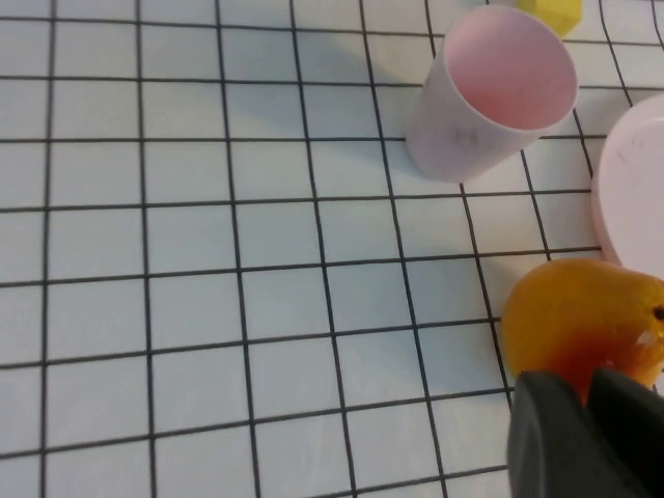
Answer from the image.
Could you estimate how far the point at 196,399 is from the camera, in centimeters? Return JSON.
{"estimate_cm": 32.6}

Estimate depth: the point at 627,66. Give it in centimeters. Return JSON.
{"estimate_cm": 48.5}

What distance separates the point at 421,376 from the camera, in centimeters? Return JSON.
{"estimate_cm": 36.1}

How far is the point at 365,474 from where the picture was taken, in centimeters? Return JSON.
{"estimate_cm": 33.3}

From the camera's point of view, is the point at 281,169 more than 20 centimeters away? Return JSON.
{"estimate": true}

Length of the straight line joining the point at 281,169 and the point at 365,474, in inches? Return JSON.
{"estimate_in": 7.3}

